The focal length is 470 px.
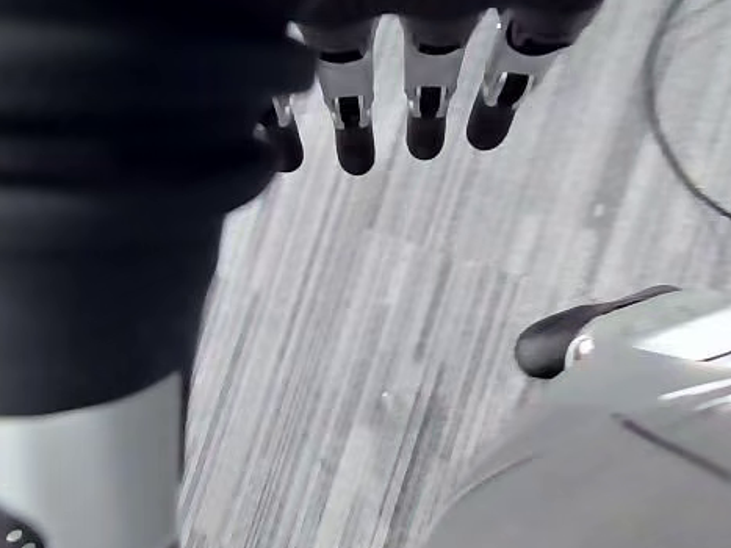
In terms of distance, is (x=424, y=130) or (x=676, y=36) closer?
(x=424, y=130)

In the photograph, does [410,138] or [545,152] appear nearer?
[410,138]

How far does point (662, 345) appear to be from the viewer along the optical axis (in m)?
0.22

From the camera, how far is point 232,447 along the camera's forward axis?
0.72 metres

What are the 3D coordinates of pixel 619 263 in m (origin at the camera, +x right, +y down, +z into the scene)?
(0.287, -0.012, 0.540)

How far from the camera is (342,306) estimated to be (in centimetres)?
66.2

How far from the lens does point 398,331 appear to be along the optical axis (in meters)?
0.63

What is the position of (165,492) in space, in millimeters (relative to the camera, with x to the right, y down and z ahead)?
(-35, 38, 85)

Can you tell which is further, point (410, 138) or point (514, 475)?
point (410, 138)

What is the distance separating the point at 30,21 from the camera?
4.4cm

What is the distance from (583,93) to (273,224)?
17.45 inches

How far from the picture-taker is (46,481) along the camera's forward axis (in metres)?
0.07

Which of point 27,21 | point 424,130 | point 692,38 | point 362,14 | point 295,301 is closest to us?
point 27,21

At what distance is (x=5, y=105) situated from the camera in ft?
0.15

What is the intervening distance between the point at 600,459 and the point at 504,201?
19.05 inches

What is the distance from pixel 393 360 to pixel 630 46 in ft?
1.55

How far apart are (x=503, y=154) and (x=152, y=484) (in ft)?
1.89

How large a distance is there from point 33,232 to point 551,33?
92 millimetres

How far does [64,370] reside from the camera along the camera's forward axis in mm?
65

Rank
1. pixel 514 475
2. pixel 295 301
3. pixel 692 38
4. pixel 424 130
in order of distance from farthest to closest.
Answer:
1. pixel 295 301
2. pixel 692 38
3. pixel 424 130
4. pixel 514 475

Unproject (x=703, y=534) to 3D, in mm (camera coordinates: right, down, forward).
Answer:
(74, 57, 106)

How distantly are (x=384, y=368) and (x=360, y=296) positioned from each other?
101mm

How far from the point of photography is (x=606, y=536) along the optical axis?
0.12 metres
